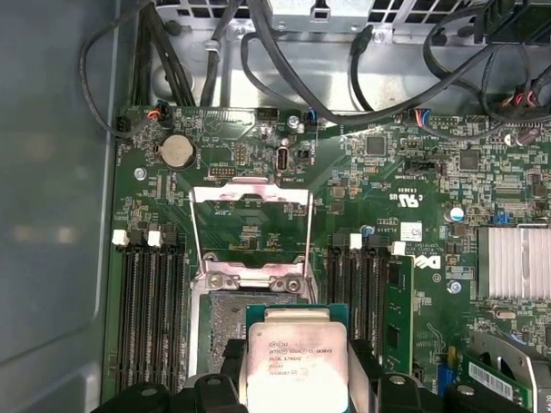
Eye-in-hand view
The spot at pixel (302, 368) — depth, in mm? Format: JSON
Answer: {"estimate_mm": 153}
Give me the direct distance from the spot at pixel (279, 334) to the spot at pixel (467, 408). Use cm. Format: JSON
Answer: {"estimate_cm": 7.8}
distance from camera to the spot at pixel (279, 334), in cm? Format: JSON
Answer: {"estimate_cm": 15.5}
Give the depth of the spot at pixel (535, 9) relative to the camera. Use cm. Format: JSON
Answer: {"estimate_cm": 15.6}
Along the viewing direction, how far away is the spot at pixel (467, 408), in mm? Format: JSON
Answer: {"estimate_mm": 97}
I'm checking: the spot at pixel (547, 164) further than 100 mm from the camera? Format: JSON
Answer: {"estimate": true}
